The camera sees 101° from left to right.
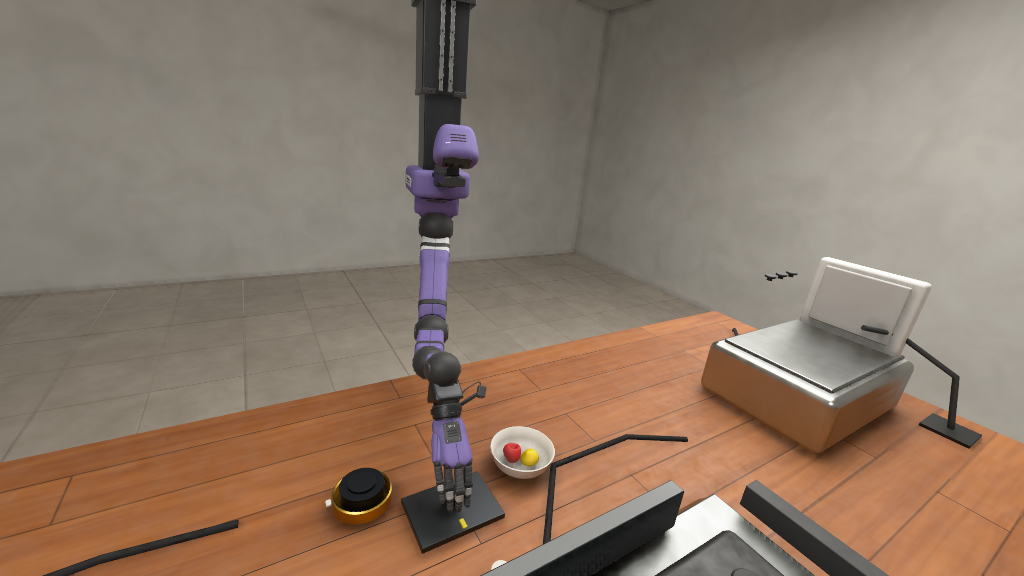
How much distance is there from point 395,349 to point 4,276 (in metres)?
3.067

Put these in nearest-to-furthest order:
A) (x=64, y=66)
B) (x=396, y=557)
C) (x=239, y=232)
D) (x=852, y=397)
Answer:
(x=396, y=557) → (x=852, y=397) → (x=64, y=66) → (x=239, y=232)

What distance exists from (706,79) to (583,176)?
192.2 cm

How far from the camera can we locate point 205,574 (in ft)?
2.376

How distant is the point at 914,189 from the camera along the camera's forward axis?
114.79 inches

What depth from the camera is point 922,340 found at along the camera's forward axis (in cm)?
296.1

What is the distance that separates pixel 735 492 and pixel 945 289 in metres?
3.024

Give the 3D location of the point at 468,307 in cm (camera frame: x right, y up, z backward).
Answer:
(-39.7, -17.8, -387.3)

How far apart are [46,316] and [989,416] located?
641.9 cm

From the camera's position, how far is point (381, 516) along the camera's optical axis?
2.826 feet

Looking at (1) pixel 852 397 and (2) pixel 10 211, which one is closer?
(1) pixel 852 397

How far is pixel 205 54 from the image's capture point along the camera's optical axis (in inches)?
132.71

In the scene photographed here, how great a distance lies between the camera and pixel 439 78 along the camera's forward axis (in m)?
1.179

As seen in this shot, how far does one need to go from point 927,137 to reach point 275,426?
404.2 cm

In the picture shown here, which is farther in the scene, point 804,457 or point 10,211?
point 10,211

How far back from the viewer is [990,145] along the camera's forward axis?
8.526 feet

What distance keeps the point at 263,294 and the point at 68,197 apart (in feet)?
4.941

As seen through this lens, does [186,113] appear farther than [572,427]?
Yes

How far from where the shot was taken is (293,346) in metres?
2.950

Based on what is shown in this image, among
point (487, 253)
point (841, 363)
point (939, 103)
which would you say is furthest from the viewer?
point (487, 253)

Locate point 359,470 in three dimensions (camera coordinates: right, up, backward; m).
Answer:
(-0.324, -0.388, -0.901)

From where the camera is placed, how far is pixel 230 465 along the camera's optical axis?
948 mm

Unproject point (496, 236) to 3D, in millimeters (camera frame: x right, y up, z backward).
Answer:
(-195, 649, -5341)
